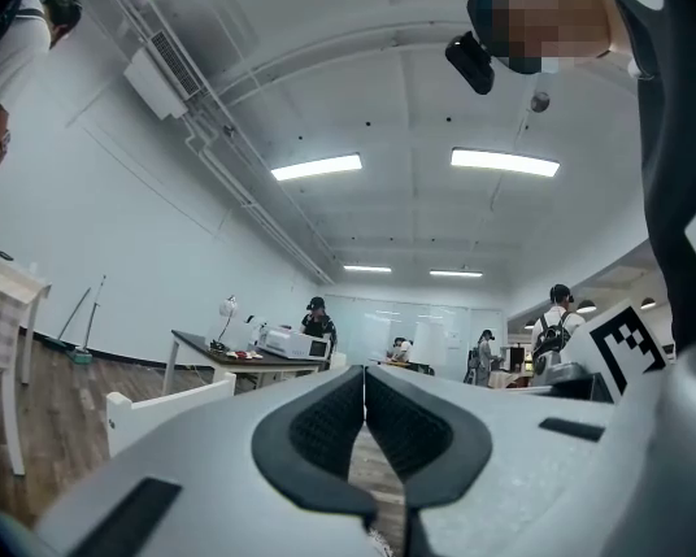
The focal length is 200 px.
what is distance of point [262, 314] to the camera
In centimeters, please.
About 409.4 centimeters.

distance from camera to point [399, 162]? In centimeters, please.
About 272.5 centimeters.

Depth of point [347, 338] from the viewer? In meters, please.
About 5.464 meters.

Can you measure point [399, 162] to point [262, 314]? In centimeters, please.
About 396.5 centimeters.

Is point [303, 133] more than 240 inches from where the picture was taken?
No.

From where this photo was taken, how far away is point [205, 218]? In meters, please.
About 2.666 meters.

